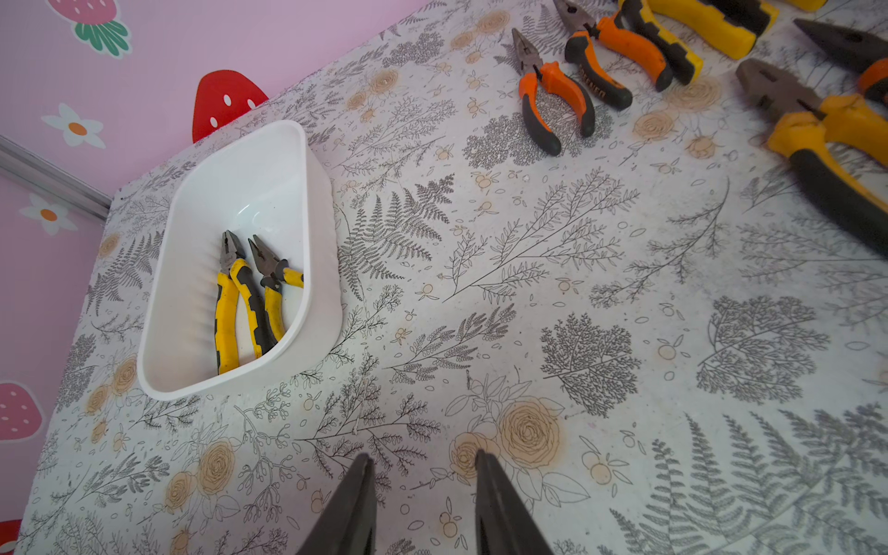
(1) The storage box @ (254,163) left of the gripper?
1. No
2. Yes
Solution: 2.
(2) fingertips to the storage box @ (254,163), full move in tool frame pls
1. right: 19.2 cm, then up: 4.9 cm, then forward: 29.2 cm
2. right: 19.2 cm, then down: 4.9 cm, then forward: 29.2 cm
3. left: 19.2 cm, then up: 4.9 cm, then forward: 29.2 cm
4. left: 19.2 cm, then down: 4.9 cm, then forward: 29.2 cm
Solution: 3.
